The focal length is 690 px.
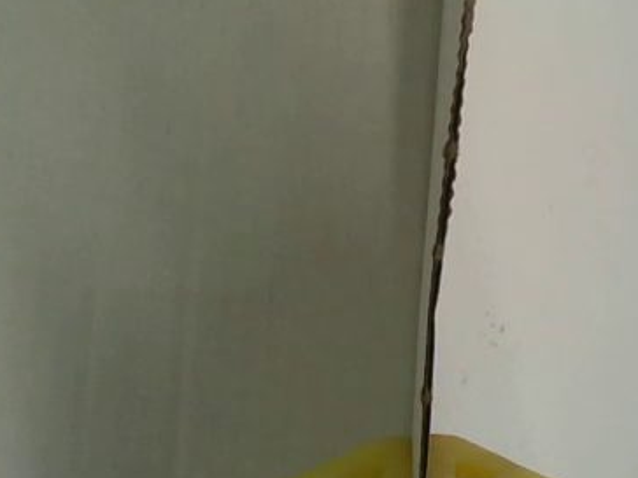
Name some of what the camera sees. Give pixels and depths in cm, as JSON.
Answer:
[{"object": "paper box", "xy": [575, 223], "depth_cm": 31.0}]

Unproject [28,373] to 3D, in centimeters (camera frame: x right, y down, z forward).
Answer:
(-5.8, 2.7, 14.7)

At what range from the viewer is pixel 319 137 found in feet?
0.643

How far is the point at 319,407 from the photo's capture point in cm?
19.9

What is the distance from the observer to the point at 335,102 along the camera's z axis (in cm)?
19.9

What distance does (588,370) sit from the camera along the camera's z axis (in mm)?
327

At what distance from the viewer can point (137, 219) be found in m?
0.160

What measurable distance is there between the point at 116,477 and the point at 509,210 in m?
0.174

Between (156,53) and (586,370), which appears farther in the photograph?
(586,370)

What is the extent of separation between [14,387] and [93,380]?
1.6 centimetres

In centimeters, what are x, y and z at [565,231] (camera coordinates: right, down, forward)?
(11.3, -0.3, 30.4)

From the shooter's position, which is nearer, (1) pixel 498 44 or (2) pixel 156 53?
(2) pixel 156 53

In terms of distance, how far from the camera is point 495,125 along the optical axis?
0.259 m

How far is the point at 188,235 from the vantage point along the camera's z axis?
17.0 cm

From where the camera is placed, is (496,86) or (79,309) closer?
(79,309)

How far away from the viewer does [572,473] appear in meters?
0.322

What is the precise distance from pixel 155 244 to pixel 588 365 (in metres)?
0.243

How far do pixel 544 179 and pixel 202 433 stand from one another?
18.5 centimetres
